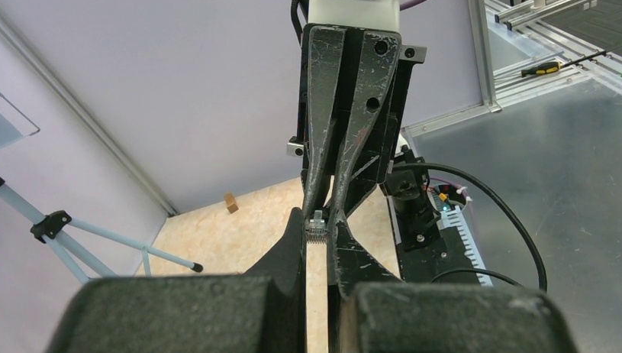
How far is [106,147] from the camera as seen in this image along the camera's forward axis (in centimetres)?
97.3

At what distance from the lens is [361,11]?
19.1 centimetres

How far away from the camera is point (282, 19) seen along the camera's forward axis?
749mm

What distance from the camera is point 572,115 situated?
665mm

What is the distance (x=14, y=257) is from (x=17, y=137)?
0.300 metres

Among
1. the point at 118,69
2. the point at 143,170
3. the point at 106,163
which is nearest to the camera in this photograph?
the point at 118,69

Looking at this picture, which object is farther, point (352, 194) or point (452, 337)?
point (352, 194)

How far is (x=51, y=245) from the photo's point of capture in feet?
1.843

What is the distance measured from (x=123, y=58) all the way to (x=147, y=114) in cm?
15.6

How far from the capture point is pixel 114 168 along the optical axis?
0.983m

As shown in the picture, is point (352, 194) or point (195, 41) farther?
point (195, 41)

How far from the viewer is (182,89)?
868 mm

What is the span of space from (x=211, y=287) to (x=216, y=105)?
0.905 meters

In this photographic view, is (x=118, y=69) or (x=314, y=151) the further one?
(x=118, y=69)

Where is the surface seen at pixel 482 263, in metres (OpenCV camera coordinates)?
(0.271, 0.138, 0.510)

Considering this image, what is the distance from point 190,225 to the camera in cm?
97.8

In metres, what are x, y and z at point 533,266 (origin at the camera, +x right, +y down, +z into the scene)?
(0.328, 0.132, 0.473)

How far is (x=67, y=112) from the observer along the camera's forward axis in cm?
89.3

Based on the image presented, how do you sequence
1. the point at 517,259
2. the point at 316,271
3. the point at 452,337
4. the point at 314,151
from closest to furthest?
the point at 452,337, the point at 314,151, the point at 517,259, the point at 316,271

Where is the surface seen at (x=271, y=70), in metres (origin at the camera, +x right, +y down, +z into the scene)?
(-0.098, -0.263, 0.822)

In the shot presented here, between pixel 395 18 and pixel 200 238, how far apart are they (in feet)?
2.759

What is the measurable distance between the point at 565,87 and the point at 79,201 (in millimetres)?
1222

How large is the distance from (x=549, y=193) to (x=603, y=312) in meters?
0.647
